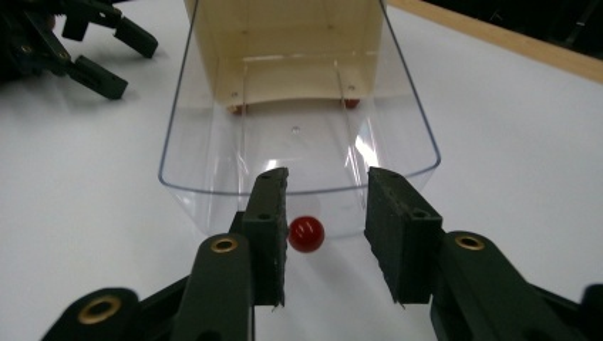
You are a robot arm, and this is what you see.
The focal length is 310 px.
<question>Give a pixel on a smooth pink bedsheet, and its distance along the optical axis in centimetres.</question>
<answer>I'd need a view that shows the smooth pink bedsheet, and this one doesn't.</answer>
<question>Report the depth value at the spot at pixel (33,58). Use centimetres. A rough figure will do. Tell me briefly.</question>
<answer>Somewhere near 23 centimeters.</answer>
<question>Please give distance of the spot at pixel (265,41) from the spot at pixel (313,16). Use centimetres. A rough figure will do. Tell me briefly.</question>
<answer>About 5 centimeters apart.</answer>
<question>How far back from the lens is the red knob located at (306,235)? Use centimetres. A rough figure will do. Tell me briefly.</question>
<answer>Somewhere near 12 centimeters.</answer>
